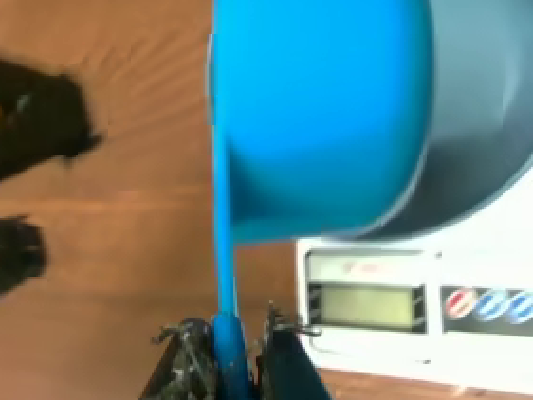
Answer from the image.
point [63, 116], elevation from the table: 24.5 cm
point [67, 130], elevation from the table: 24.4 cm
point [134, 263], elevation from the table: 0.0 cm
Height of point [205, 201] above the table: 0.0 cm
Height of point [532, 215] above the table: 2.1 cm
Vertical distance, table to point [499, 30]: 3.8 cm
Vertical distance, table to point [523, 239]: 2.1 cm
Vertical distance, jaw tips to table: 24.7 cm
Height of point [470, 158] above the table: 4.1 cm
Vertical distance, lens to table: 33.2 cm
